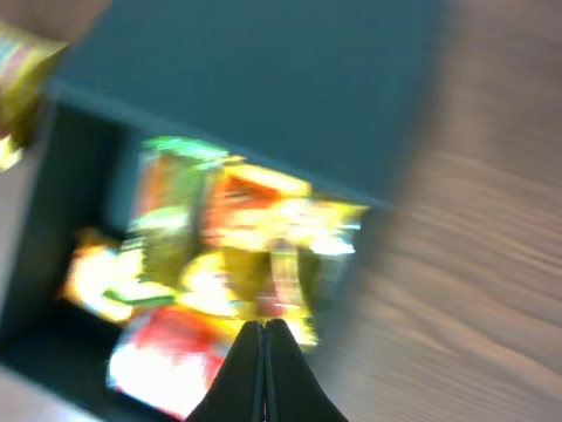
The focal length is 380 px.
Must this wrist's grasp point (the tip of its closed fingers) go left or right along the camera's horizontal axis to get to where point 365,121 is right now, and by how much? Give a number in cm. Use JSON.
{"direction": "right", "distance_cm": 5.0}

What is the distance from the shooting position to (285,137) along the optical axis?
0.20m

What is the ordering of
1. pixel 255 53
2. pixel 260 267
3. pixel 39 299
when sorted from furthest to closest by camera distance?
pixel 39 299
pixel 260 267
pixel 255 53

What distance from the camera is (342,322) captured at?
0.911ft

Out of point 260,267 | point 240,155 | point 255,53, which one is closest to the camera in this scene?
point 240,155

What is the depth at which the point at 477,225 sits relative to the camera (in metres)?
0.26

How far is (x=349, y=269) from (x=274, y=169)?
114 millimetres

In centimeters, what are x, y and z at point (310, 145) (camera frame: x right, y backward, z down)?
(1.5, -19.7, -3.4)

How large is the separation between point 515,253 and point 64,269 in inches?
12.63

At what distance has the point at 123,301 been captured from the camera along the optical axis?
0.27m

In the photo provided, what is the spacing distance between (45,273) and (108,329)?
70 mm

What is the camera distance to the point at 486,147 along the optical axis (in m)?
0.26

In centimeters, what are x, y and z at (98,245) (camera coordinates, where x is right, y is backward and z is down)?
(-13.6, -27.5, 2.6)

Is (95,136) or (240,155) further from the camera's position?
(95,136)

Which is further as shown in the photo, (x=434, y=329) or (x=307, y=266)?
(x=434, y=329)

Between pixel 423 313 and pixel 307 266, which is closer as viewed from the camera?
pixel 307 266

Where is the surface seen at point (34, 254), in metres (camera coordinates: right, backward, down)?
(-0.164, -0.243, 0.029)

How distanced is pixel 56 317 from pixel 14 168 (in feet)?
0.43

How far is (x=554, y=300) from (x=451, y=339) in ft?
0.23

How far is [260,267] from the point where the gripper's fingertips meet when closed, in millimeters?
149

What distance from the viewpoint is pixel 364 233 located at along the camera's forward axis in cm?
27.1

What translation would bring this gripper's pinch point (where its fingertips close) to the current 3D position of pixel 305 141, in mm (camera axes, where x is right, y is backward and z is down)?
(18, -103, -70)

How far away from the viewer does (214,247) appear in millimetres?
241

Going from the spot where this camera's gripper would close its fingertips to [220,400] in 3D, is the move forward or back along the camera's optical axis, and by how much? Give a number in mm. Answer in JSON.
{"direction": "back", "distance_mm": 37}

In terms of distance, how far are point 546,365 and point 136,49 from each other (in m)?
0.33

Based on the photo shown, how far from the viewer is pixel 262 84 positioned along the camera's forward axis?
211 mm

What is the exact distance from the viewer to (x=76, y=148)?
24.5cm
